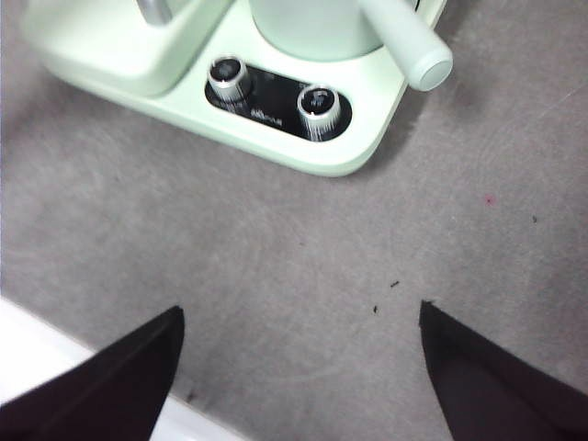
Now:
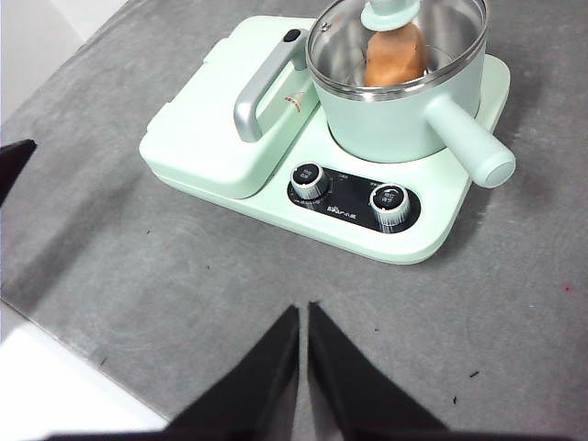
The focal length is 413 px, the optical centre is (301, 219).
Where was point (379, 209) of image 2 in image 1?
[308, 114]
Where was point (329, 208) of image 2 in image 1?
[252, 112]
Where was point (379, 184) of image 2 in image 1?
[308, 85]
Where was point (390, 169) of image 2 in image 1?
[320, 68]
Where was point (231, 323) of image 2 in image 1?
[146, 240]
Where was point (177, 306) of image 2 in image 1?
[83, 222]
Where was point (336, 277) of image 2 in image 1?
[261, 190]
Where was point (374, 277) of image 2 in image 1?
[301, 190]
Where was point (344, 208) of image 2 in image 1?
[269, 112]
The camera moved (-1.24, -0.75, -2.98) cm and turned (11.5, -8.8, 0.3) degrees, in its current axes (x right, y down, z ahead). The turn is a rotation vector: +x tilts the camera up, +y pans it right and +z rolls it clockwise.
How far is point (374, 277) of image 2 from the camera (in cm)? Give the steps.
Match in image 1: (301, 190)
Lens distortion: small
Without the rotation = (301, 190) rotated by (-11.5, 8.8, -0.3) degrees = (365, 273)
Shift in x = 365 - 374 = -9 px, too small to triangulate
Estimated depth ~ 40.3 cm
